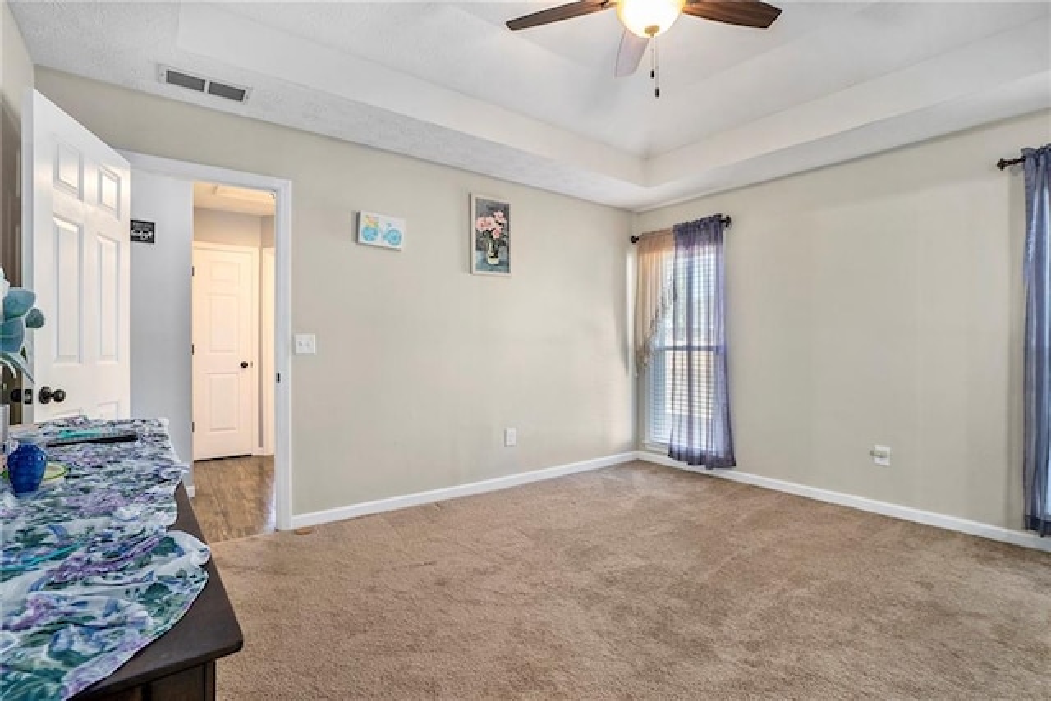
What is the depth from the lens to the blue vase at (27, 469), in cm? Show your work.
Edges: (27, 442), (27, 493)
Real span across the line of sight ≈ 10.1 cm
Span in the image = 493 - 442 = 51 px
Focal length ≈ 530 px
Depth = focal length × real span / span in the image = 530 × 10.1 / 51 = 105.0 cm
